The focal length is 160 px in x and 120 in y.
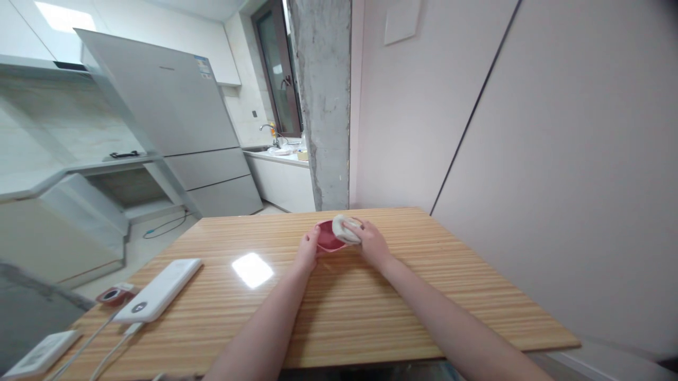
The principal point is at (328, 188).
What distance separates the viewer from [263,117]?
202.1 centimetres

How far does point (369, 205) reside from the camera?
2.770ft

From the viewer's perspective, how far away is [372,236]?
0.36 metres

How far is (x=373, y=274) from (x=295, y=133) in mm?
2111

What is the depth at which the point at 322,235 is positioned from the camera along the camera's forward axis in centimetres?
46.0

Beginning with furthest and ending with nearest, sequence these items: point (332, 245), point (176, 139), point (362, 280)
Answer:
point (176, 139), point (332, 245), point (362, 280)

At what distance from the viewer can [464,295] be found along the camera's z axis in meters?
0.33

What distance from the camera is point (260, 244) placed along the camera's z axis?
497 mm

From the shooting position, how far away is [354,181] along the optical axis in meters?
0.83

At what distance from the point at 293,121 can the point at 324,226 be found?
199.6 cm

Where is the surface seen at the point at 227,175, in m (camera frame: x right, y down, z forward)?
(-0.900, -0.149, 1.465)

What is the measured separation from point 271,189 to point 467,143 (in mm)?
1609

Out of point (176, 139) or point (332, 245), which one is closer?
point (332, 245)

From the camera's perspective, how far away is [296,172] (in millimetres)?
1374

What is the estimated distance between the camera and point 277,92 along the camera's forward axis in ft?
6.37

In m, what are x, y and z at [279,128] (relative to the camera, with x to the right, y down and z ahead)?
(-0.598, -0.980, 2.018)

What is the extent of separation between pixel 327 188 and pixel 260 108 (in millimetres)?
1828

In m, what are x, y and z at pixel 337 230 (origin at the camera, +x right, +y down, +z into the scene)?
(0.021, 0.124, 0.366)

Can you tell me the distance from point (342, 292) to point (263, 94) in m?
2.36

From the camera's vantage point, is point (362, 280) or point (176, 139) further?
point (176, 139)

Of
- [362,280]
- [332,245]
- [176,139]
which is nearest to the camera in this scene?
[362,280]

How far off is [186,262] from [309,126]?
77.4 centimetres
